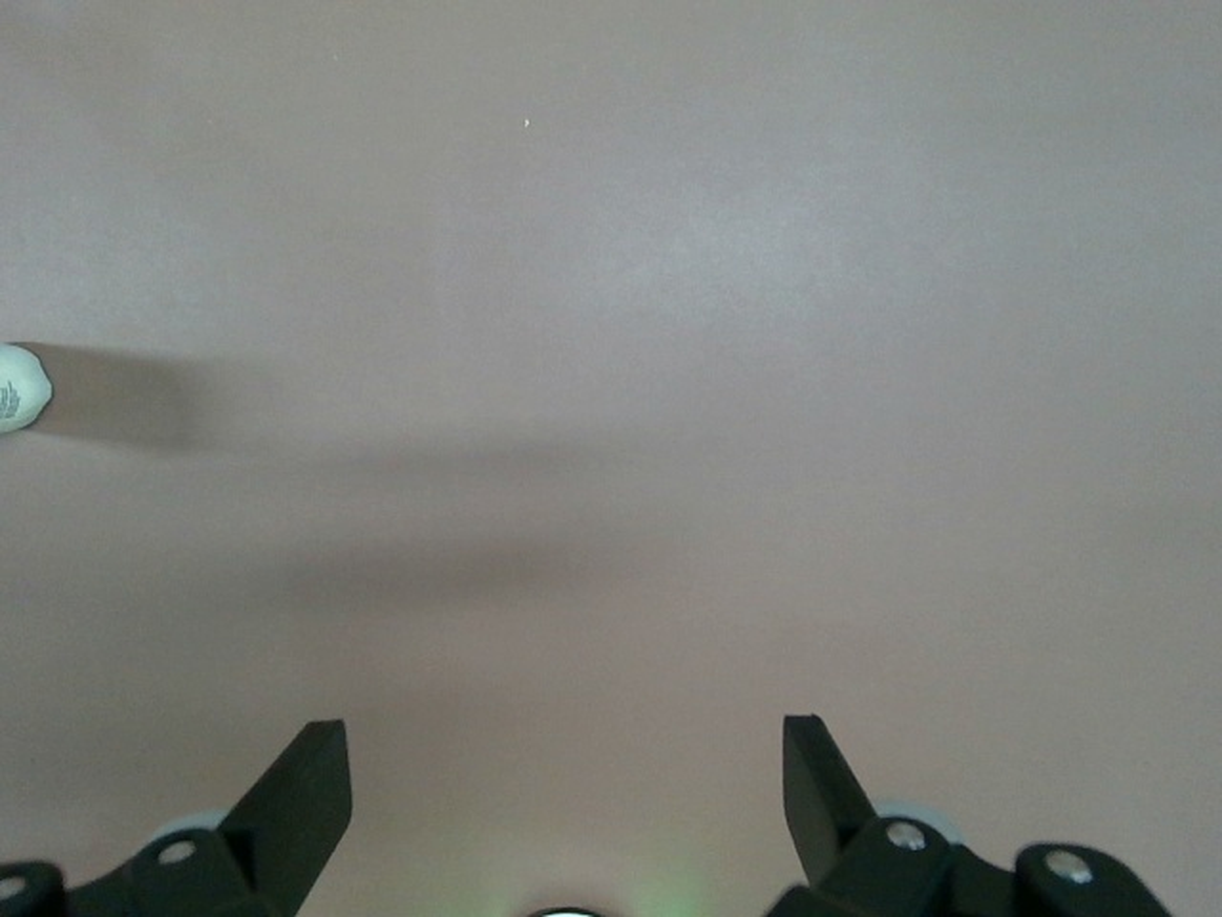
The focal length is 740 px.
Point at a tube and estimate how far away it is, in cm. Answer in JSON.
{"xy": [18, 388], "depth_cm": 56.5}
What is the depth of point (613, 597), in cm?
64.3
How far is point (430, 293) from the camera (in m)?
0.598
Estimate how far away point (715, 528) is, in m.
0.634
